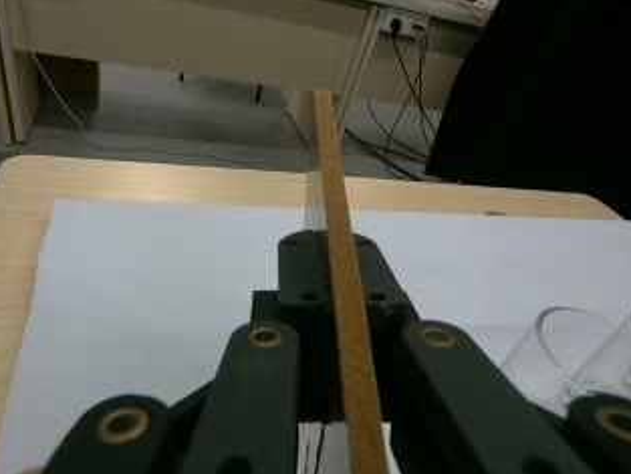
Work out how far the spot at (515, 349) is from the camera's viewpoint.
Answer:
approximately 25.7 cm
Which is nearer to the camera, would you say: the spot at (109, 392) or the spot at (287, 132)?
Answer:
the spot at (109, 392)
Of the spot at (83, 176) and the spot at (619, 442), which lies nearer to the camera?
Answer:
the spot at (619, 442)
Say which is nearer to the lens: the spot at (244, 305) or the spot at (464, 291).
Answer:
the spot at (244, 305)
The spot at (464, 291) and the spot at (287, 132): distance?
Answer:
approximately 185.3 cm
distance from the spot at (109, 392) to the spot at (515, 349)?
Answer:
approximately 22.9 cm
